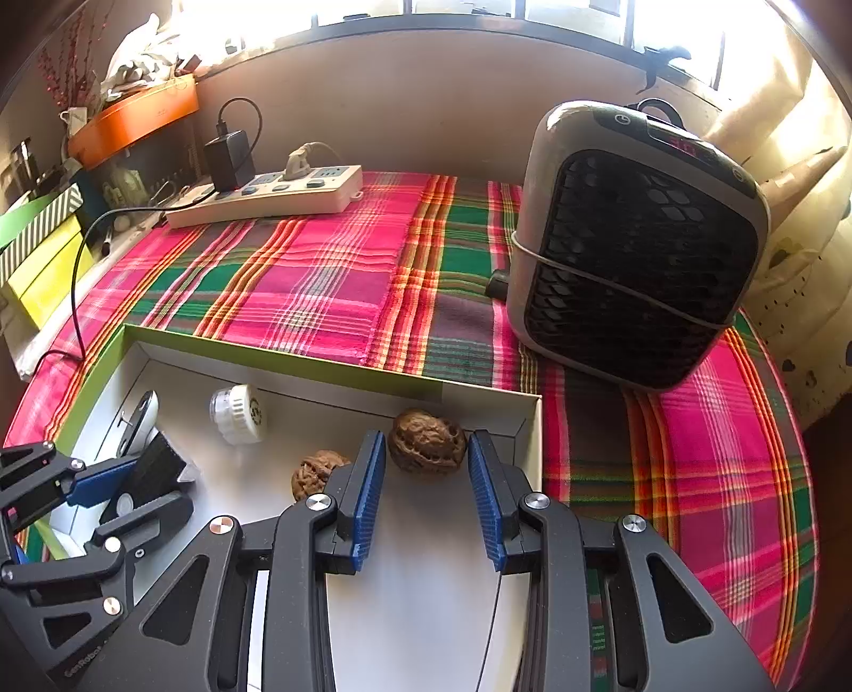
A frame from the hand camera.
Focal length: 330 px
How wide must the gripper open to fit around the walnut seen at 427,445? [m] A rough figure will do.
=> 0.03 meters
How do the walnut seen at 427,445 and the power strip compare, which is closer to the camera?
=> the walnut
